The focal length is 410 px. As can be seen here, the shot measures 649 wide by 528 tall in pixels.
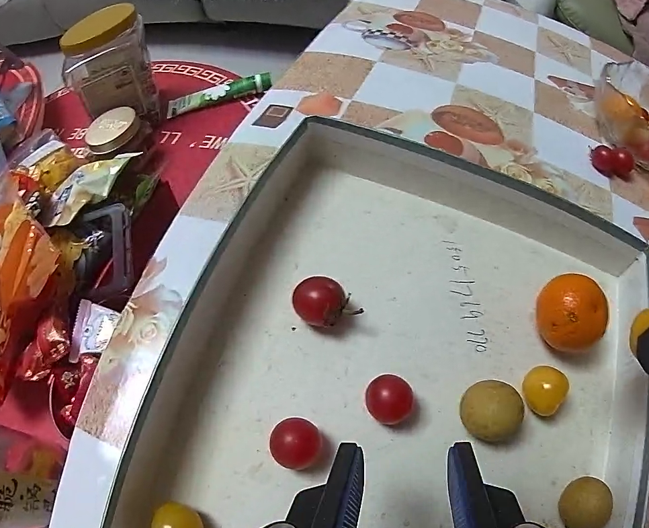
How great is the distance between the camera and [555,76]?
13.08 inches

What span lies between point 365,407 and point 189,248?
12.5cm

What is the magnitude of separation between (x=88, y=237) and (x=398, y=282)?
32.3 cm

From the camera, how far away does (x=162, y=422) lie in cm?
15.3

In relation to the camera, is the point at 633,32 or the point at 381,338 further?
the point at 633,32

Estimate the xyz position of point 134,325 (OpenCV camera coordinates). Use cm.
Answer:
(-9.9, 2.6, 19.6)

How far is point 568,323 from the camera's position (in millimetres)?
162

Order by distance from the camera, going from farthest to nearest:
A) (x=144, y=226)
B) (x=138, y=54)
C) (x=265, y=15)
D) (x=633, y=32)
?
(x=265, y=15), (x=633, y=32), (x=138, y=54), (x=144, y=226)

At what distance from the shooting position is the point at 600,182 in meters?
0.255

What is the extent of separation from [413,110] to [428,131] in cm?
2.4

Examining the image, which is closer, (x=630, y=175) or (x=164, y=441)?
(x=164, y=441)

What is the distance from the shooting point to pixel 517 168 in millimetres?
253

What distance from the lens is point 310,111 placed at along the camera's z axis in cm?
27.5

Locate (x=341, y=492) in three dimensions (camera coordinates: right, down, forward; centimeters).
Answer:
(0.3, 5.3, 8.7)

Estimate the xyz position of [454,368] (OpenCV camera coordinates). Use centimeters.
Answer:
(5.9, 4.7, 17.8)

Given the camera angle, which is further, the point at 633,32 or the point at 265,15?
the point at 265,15

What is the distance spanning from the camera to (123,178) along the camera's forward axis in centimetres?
40.7

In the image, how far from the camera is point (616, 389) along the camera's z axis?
17.0 centimetres

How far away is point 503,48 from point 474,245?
265mm

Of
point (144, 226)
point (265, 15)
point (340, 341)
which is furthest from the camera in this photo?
point (265, 15)

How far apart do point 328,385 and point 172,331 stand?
2.77 inches

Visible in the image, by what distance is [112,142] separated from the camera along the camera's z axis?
450 mm

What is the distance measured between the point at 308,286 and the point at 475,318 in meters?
0.083
